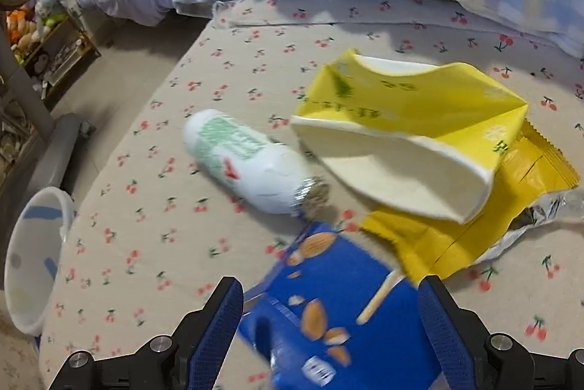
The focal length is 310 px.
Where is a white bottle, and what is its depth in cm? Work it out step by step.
Pixel: (266, 173)
Opposite edges: (236, 193), (270, 140)
Span in pixels = √((270 − 236)² + (193 − 140)²) = 63 px
Actual span ≈ 3.5 cm
Distance = focal length × actual span / span in pixels = 310 × 3.5 / 63 = 17.2 cm
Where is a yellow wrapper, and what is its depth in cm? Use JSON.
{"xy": [534, 168], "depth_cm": 14.9}
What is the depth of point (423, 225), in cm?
14.2
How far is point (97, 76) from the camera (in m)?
1.041
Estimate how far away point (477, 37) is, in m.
0.214
